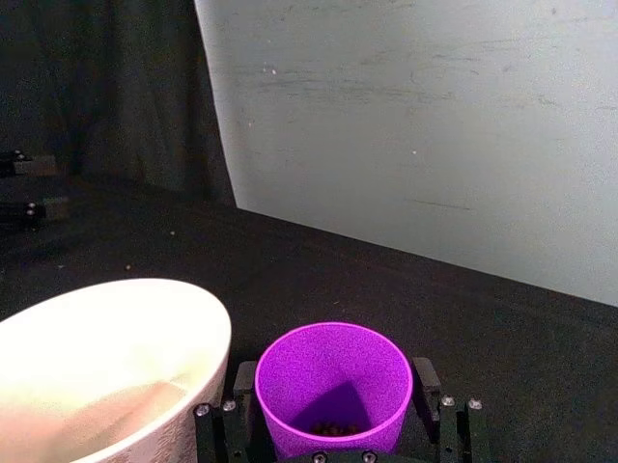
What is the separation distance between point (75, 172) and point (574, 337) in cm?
86.2

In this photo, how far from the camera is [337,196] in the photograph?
81.9 cm

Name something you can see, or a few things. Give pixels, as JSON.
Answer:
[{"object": "mung beans", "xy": [333, 426]}]

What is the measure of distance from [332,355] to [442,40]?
0.59 metres

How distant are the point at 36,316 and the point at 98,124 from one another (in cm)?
69.0

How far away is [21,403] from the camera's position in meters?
0.20

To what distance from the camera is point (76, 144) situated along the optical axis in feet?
2.50

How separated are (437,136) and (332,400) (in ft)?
1.90

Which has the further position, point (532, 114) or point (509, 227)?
point (509, 227)

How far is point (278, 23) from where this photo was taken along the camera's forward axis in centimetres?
74.6

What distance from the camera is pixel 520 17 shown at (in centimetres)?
52.1

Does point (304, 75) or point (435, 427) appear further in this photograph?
point (304, 75)

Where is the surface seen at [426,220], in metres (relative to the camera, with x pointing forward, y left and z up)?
(0.717, -0.222, 0.022)

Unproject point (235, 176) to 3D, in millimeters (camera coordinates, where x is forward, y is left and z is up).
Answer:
(983, 189, 145)

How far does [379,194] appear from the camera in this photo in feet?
2.48

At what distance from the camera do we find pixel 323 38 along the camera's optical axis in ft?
2.31

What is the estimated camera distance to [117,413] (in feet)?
0.75

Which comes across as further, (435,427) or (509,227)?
(509,227)
